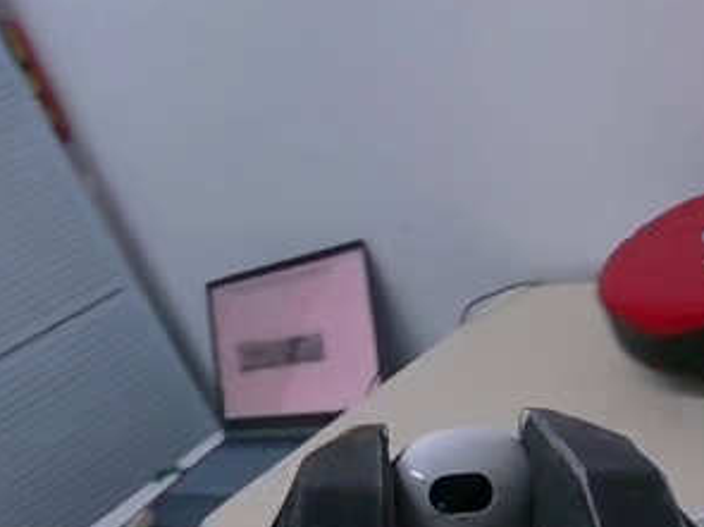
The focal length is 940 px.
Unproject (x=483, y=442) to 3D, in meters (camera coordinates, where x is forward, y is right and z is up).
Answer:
(0.099, 0.014, -0.019)

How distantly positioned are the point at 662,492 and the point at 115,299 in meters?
1.289

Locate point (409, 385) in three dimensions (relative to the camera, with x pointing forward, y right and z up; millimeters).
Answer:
(774, 48, -102)

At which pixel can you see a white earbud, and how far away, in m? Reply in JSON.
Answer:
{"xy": [461, 499], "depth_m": 0.096}

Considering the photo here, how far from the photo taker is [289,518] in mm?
78

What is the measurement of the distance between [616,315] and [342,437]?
527 mm

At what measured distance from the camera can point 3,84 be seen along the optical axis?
1257 millimetres

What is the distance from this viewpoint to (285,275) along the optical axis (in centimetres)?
108.7

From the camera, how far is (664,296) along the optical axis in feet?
1.827

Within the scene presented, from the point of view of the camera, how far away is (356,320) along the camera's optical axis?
1.020m

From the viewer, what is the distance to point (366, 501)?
79 millimetres

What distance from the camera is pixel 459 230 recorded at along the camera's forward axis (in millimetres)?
901

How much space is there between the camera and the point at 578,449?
3.45 inches

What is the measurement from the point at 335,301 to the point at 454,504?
0.944 metres
